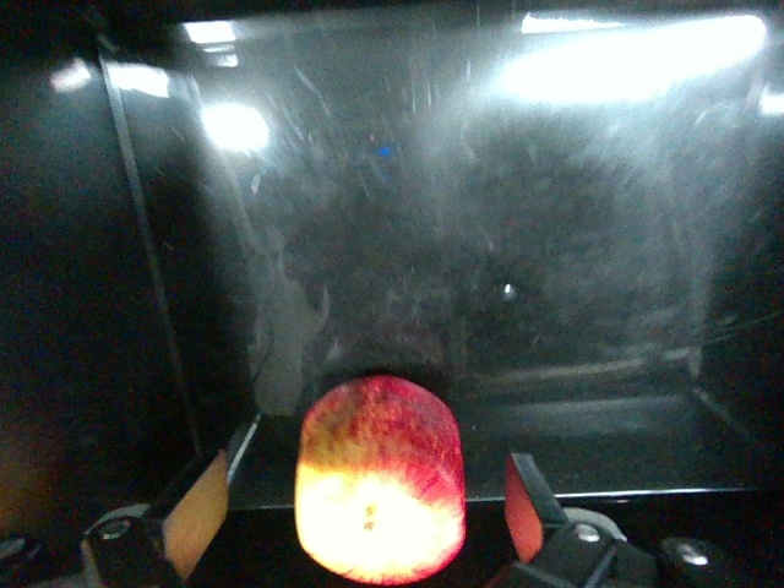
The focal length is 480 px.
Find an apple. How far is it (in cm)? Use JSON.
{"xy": [380, 490], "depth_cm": 15.3}
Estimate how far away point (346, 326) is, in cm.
20.7
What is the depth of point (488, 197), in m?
0.187
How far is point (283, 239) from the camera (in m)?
0.195
